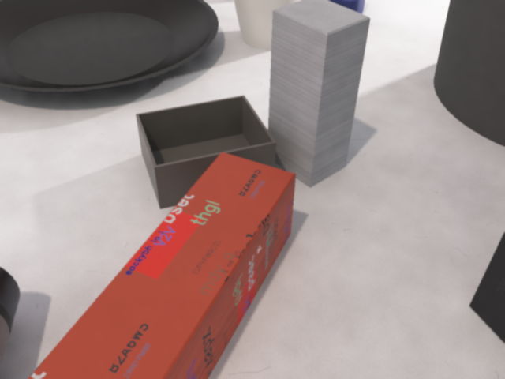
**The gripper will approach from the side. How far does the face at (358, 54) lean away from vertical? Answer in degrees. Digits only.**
0

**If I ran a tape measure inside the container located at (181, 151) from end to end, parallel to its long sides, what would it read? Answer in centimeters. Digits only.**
6

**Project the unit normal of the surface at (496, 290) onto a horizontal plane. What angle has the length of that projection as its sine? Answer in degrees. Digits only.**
90

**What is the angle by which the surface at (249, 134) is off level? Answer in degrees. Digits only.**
90

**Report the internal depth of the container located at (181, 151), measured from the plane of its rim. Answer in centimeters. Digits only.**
3

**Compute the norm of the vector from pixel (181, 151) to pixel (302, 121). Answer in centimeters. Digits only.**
8

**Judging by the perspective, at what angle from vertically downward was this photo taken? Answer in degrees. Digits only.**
49

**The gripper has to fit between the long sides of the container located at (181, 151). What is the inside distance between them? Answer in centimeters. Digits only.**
5

